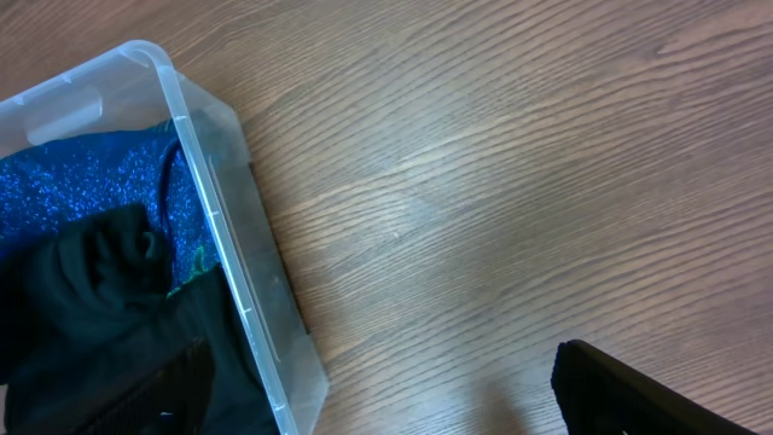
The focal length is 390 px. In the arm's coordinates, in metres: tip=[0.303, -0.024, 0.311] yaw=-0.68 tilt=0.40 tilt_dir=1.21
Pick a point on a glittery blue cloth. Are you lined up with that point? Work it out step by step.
Glittery blue cloth: pixel (81, 175)
Where the gripper would land: (425, 233)
Offset right in the picture ≈ -0.298 m
Offset up in the picture ≈ 0.056 m
Picture right, in the arm's axes = (cos(yaw), sin(yaw)) = (cos(-0.68), sin(-0.68)) = (0.778, -0.629)
Picture up, in the arm's axes = (-sin(yaw), cos(yaw)) = (0.629, 0.778)
Move = offset right * picture right + offset up * picture up = -0.298 * (0.778, -0.629) + 0.056 * (0.629, 0.778) = (-0.197, 0.231) m
Target = tip + move = (0.303, -0.024) + (-0.197, 0.231) = (0.106, 0.207) m
Length of the move = sqrt((-0.197)^2 + 0.231^2) = 0.304 m
Lined up (within 0.02 m)? 0.304 >= 0.02, so no
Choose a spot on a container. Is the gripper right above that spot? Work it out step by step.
Container: pixel (122, 92)
Where the gripper would land: (425, 233)
Offset right in the picture ≈ -0.277 m
Offset up in the picture ≈ 0.134 m
Picture right, in the arm's axes = (cos(yaw), sin(yaw)) = (cos(-0.68), sin(-0.68)) = (0.778, -0.629)
Picture up, in the arm's axes = (-sin(yaw), cos(yaw)) = (0.629, 0.778)
Move = offset right * picture right + offset up * picture up = -0.277 * (0.778, -0.629) + 0.134 * (0.629, 0.778) = (-0.131, 0.278) m
Target = tip + move = (0.303, -0.024) + (-0.131, 0.278) = (0.172, 0.254) m
Length of the move = sqrt((-0.131)^2 + 0.278^2) = 0.307 m
Lined up (within 0.02 m)? 0.307 >= 0.02, so no
